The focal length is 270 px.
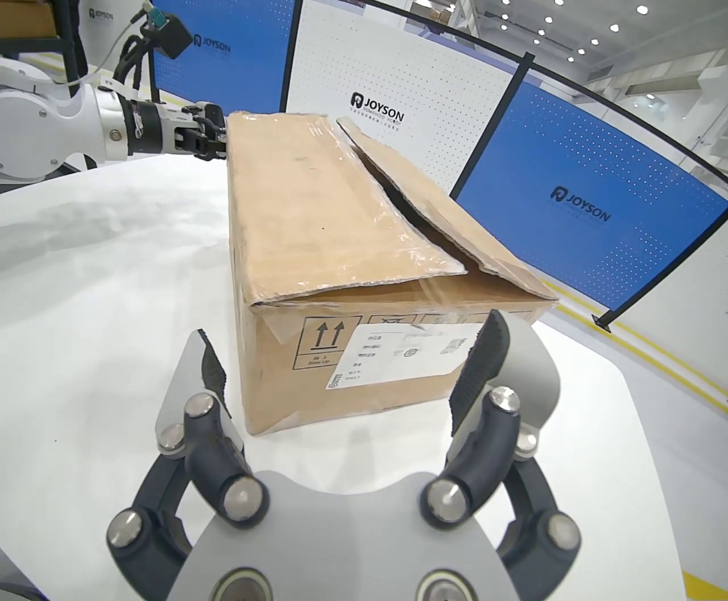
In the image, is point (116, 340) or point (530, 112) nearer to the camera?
point (116, 340)

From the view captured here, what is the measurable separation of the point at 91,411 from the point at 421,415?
303 millimetres

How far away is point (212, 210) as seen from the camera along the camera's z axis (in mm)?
460

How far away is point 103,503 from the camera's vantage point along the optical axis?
173 millimetres

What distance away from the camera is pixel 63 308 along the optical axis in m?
0.26

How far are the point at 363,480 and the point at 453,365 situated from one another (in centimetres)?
13.0

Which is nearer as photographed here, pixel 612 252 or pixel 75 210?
pixel 75 210

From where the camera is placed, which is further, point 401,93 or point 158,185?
point 401,93

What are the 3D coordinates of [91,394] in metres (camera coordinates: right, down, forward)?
(-0.226, 0.084, 0.219)

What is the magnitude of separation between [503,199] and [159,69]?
321.6 centimetres

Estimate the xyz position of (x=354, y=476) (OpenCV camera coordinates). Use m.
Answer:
(-0.006, 0.161, 0.241)

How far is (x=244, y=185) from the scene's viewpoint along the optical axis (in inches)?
7.99

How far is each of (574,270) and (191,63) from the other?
3.53 meters

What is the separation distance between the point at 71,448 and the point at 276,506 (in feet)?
0.82

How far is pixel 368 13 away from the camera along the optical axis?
1.72 metres

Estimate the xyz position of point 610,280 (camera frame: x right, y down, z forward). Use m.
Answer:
(1.819, -0.098, 1.933)

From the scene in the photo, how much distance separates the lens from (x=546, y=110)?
1609mm

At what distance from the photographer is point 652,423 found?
145.4 cm

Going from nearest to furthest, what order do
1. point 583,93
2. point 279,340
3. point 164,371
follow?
point 279,340 < point 164,371 < point 583,93

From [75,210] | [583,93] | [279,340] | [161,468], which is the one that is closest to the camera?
[161,468]

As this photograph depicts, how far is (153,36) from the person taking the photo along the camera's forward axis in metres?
0.26

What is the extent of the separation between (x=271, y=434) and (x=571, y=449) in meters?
0.36

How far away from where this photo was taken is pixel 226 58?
208.3cm
